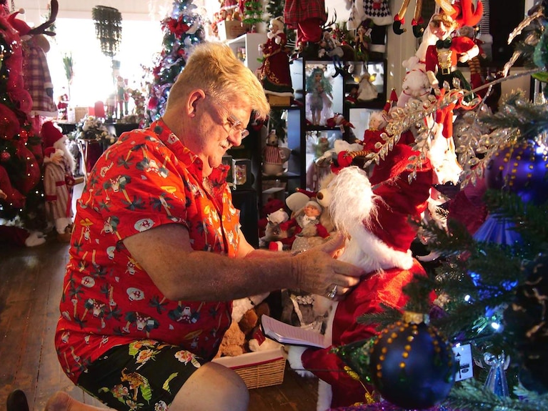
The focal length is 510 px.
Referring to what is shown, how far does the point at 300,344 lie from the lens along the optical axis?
140cm

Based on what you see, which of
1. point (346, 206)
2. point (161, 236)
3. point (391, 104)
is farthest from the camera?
point (391, 104)

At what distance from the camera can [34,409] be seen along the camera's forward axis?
204 centimetres

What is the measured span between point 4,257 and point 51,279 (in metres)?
0.90

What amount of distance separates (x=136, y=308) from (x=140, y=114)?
21.4 feet

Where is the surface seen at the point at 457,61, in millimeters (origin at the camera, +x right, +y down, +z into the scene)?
(812, -638, 2249)

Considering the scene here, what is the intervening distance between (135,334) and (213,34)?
5394 mm

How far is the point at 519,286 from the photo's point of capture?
1.89ft

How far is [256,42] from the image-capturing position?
15.2 ft

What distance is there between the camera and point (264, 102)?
5.00ft

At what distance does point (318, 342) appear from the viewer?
4.73 feet

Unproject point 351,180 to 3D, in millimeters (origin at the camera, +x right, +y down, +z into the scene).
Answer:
(223, -72, 1467)

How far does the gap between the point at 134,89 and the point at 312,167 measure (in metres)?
4.61

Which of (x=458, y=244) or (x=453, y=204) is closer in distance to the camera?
(x=458, y=244)

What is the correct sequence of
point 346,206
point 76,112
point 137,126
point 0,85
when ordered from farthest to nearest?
point 76,112
point 137,126
point 0,85
point 346,206

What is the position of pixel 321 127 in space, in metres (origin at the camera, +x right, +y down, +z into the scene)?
(0.37, -0.61, 3.98)

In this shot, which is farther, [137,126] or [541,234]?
[137,126]

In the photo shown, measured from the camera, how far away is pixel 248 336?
8.01ft

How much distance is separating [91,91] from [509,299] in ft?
34.8

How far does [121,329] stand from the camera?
4.38 ft

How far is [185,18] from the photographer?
537cm

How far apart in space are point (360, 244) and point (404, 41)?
103 inches

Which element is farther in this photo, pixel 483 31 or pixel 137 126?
pixel 137 126
